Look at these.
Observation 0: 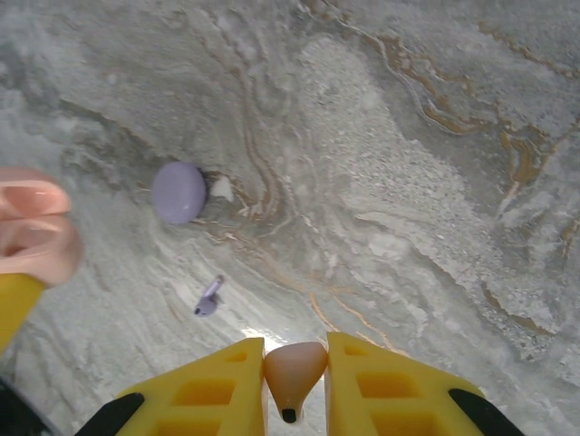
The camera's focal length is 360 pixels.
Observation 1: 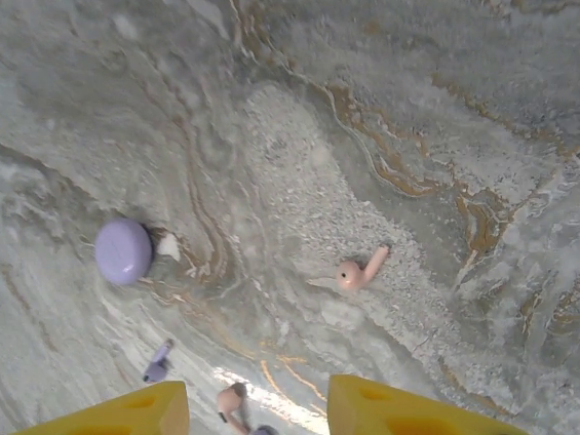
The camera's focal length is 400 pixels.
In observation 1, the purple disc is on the left.
